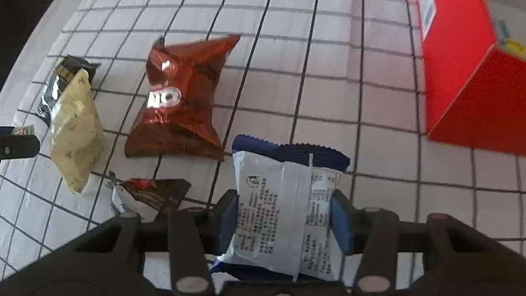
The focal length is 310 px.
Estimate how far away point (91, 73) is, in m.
0.238
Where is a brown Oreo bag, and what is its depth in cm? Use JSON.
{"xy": [172, 121], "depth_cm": 18.5}
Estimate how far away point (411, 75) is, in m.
0.243
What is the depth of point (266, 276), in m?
0.126
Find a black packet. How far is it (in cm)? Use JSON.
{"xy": [67, 69], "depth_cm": 22.6}
